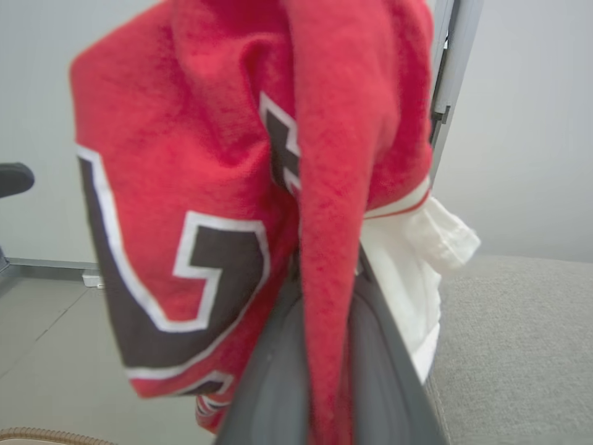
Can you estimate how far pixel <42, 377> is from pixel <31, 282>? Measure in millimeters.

Looks like 336 mm.

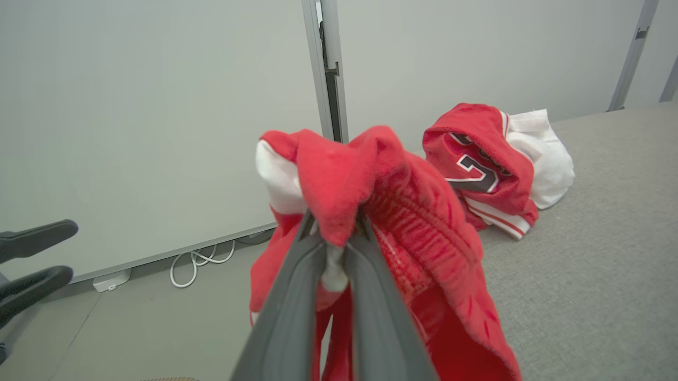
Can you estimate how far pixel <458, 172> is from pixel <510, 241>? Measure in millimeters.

Looks like 85 mm.

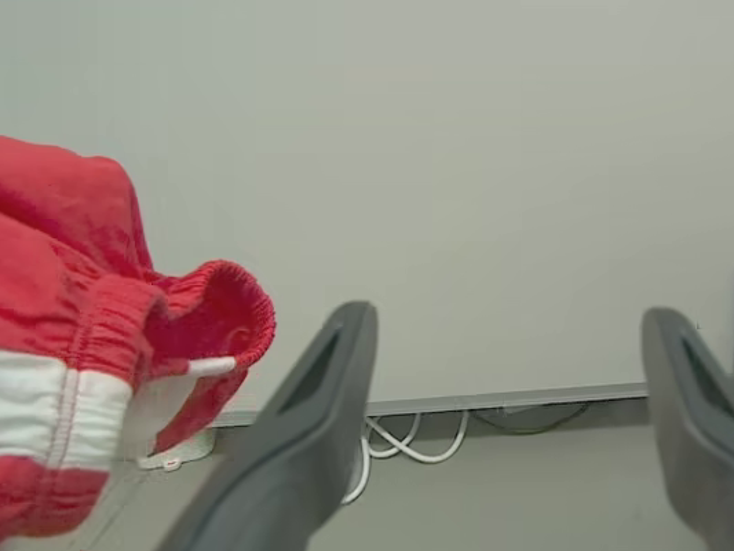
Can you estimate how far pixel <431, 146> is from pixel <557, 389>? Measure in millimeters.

Looks like 314 mm.

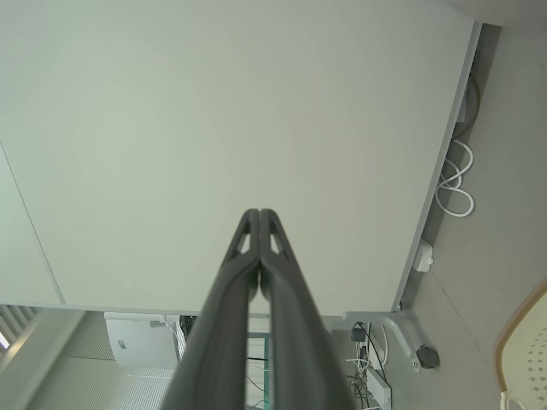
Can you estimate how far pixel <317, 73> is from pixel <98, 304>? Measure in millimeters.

Looks like 1024 mm.

